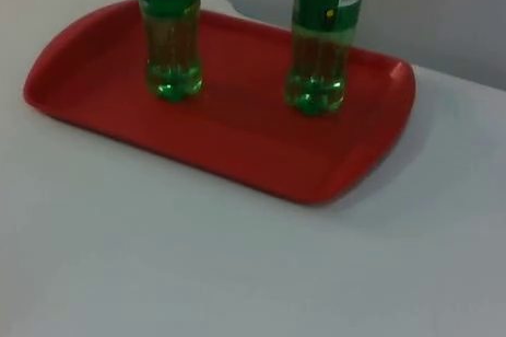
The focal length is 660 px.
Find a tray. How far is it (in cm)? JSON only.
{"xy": [236, 132], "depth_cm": 65.5}
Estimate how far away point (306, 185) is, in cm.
59.9
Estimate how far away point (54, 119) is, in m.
0.682
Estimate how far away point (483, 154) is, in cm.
62.8
